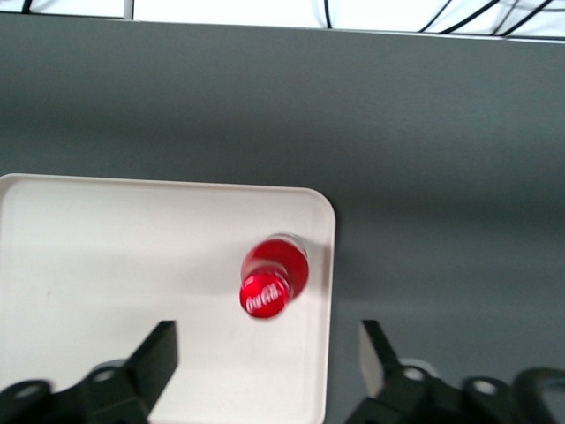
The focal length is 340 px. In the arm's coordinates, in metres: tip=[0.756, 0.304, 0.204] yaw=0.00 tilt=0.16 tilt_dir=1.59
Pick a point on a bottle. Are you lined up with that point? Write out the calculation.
Bottle: at (274, 276)
Where the gripper would land: (269, 311)
Offset right in the image ≈ 0.004 m
Offset up in the image ≈ 0.019 m
Image right, in the arm's axes = (cos(yaw), sin(yaw)) = (cos(0.00), sin(0.00)) = (1.000, 0.000)
Image up, in the arm's axes = (-sin(yaw), cos(yaw)) = (0.000, 1.000)
Move = offset right × image right + offset up × image up = 0.004 × (1.000, 0.000) + 0.019 × (0.000, 1.000) = (0.004, 0.019) m
Target = tip + move = (0.756, 0.304) + (0.004, 0.019) = (0.760, 0.323) m
Length of the move = √(0.004² + 0.019²) = 0.019 m
Lined up (within 0.02 m)? 0.019 < 0.02, so yes
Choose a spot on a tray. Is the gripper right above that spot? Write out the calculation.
Tray: at (106, 264)
Where the gripper would land: (269, 311)
Offset right in the image ≈ -0.187 m
Offset up in the image ≈ 0.008 m
Image right, in the arm's axes = (cos(yaw), sin(yaw)) = (cos(0.00), sin(0.00)) = (1.000, 0.000)
Image up, in the arm's axes = (-sin(yaw), cos(yaw)) = (0.000, 1.000)
Move = offset right × image right + offset up × image up = -0.187 × (1.000, 0.000) + 0.008 × (0.000, 1.000) = (-0.187, 0.008) m
Target = tip + move = (0.756, 0.304) + (-0.187, 0.008) = (0.569, 0.312) m
Length of the move = √((-0.187)² + 0.008²) = 0.187 m
Lined up (within 0.02 m)? 0.187 ≥ 0.02, so no
